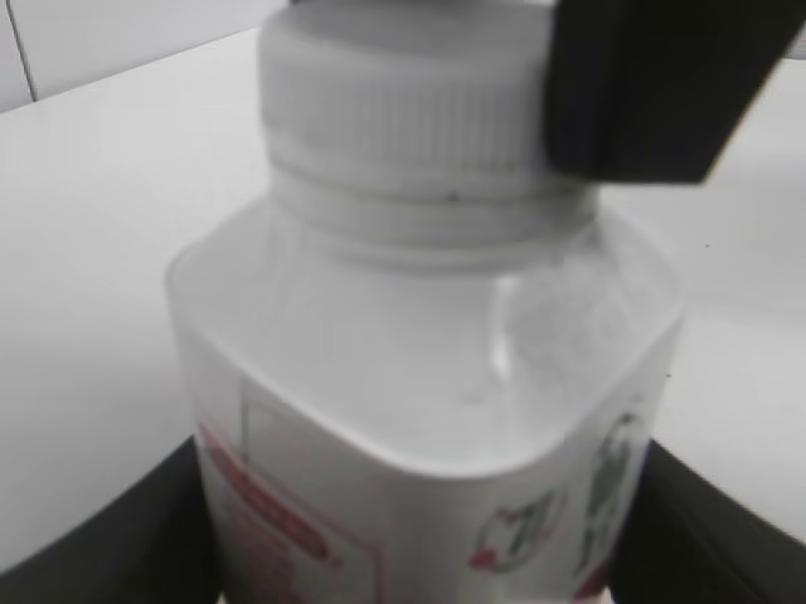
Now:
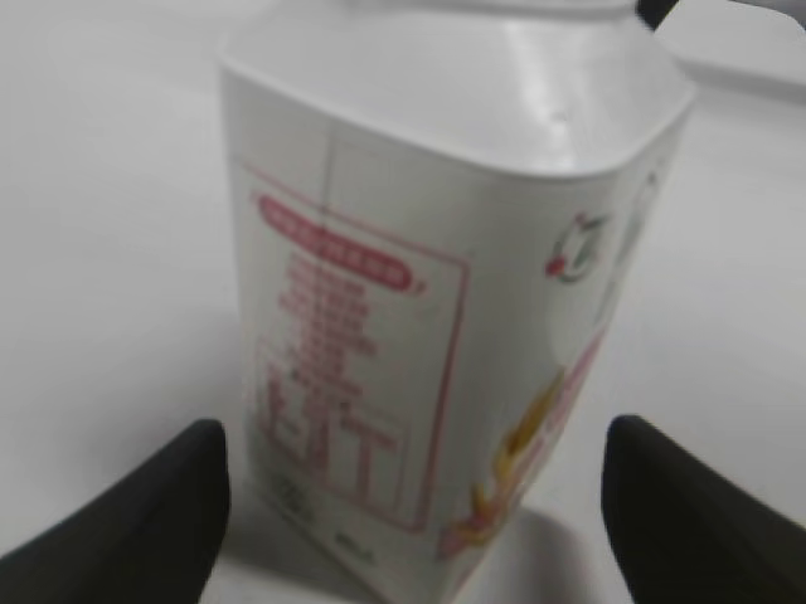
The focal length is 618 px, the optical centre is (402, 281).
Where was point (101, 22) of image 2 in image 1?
[133, 146]
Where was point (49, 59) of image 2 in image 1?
[81, 192]
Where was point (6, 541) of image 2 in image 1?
out of view
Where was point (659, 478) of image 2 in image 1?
on the gripper
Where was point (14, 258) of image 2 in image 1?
[33, 427]
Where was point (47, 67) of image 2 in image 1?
[78, 200]
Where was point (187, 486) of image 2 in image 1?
on the gripper
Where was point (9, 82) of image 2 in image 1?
[40, 221]
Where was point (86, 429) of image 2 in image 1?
out of view
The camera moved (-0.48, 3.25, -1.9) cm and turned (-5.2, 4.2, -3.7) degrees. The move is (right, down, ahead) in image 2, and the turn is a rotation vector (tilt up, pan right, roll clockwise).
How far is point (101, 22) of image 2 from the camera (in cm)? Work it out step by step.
Same point in image 1: (133, 146)
Lens distortion: small
Without the rotation = (133, 146) rotated by (5.2, -4.2, 3.7) degrees = (81, 60)
Shift in y = 60 - 22 = 38 px
Pixels from centre = 60 - 281 = -221 px
Depth = (focal length * move down - pixels from centre * move ahead) / shift = (618 * 3.25 - (-221) * (-1.9)) / 38 = (2008.5 - 419.9) / 38 = 1588.6 / 38 = 41.8 cm
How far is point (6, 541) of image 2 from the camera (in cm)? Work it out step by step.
Same point in image 1: out of view, so can't triangulate
Depth by eye ~ 15.6 cm
